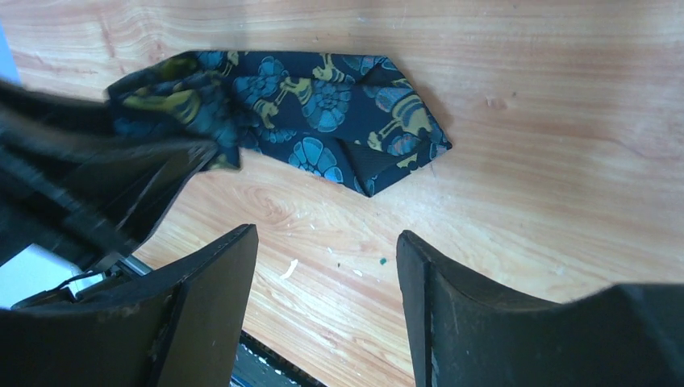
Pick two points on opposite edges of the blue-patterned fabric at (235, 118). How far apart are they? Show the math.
Real size ~ 17.6 cm
Endpoints: (112, 112), (441, 129)
Size in pixels = sqrt((441 - 112)**2 + (129 - 112)**2) = 329 px
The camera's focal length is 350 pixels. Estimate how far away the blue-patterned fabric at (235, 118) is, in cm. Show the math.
Depth = focal length * real size / size in pixels = 350 * 17.6 / 329 = 18.7 cm
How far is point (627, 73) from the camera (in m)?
0.127
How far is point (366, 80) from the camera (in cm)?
18.4
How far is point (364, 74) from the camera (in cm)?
18.3
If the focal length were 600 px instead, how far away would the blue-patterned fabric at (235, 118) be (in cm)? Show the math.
Depth = focal length * real size / size in pixels = 600 * 17.6 / 329 = 32.1 cm
